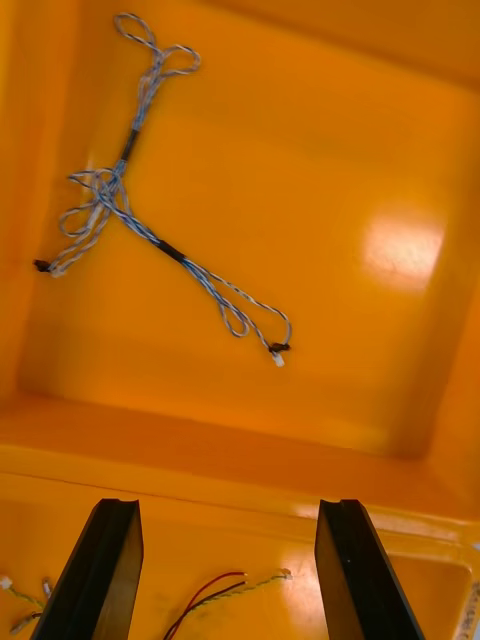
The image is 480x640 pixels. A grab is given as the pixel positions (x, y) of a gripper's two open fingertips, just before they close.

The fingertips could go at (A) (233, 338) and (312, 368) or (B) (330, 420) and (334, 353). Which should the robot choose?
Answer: A

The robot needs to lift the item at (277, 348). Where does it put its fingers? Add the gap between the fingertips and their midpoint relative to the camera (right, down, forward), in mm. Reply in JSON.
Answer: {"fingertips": [[250, 345], [297, 357]], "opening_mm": 35, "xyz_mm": [30, 22, 274]}

